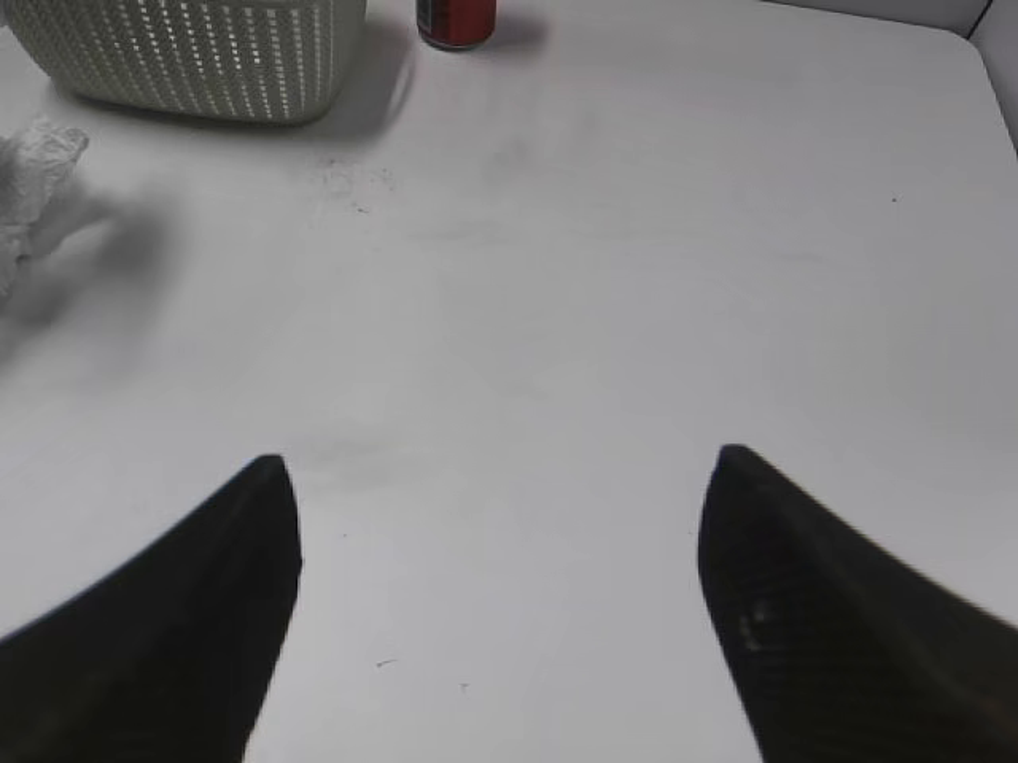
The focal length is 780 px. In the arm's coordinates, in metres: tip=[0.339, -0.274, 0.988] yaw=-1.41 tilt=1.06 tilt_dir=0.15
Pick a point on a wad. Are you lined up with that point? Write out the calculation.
Wad: pixel (31, 183)
Going straight down, the gripper lands at: (484, 756)
Gap right in the picture ≈ -0.230 m
Gap up in the picture ≈ 0.258 m
Picture right, in the arm's axes = (cos(yaw), sin(yaw)) = (cos(-1.41), sin(-1.41)) = (0.160, -0.987)
Picture up, in the arm's axes = (-sin(yaw), cos(yaw)) = (0.987, 0.160)
Move = gap right × picture right + gap up × picture up = -0.230 × (0.160, -0.987) + 0.258 × (0.987, 0.160) = (0.218, 0.268) m
New position = tip + move = (0.339, -0.274) + (0.218, 0.268) = (0.557, -0.006) m
Length of the move = √(0.218² + 0.268²) = 0.345 m
Lined up (within 0.02 m)? 0.345 ≥ 0.02, so no
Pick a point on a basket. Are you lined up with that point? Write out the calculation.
Basket: pixel (191, 64)
Going straight down, the gripper lands at: (484, 756)
Gap right in the picture ≈ -0.161 m
Gap up in the picture ≈ 0.336 m
Picture right, in the arm's axes = (cos(yaw), sin(yaw)) = (cos(-1.41), sin(-1.41)) = (0.160, -0.987)
Picture up, in the arm's axes = (-sin(yaw), cos(yaw)) = (0.987, 0.160)
Move = gap right × picture right + gap up × picture up = -0.161 × (0.160, -0.987) + 0.336 × (0.987, 0.160) = (0.306, 0.213) m
New position = tip + move = (0.339, -0.274) + (0.306, 0.213) = (0.645, -0.061) m
Length of the move = √(0.306² + 0.213²) = 0.373 m
Lined up (within 0.02 m)? 0.373 ≥ 0.02, so no
